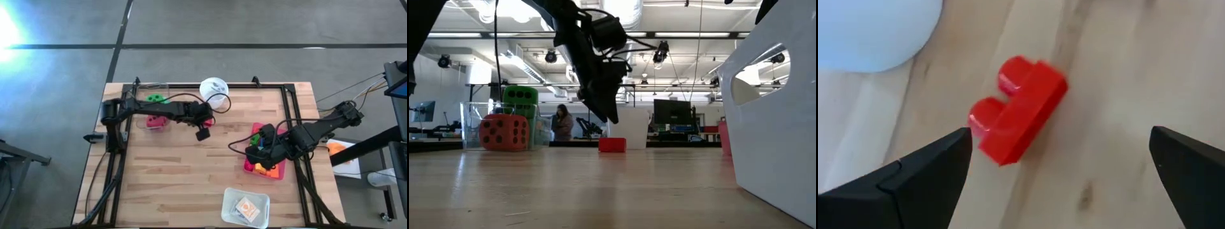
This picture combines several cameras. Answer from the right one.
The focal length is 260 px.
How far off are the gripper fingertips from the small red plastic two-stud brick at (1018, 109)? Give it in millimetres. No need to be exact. roughly 45mm
